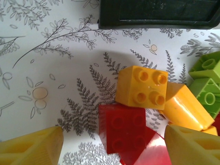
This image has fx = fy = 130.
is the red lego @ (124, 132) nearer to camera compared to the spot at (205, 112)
Yep.
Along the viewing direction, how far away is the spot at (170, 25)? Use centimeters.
The depth is 12.2 centimeters.
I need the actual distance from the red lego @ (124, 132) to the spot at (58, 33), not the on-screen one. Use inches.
I get 4.2 inches.
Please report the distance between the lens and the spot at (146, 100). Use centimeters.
Maybe 10.0 centimeters.
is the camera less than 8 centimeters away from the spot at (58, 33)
Nope.
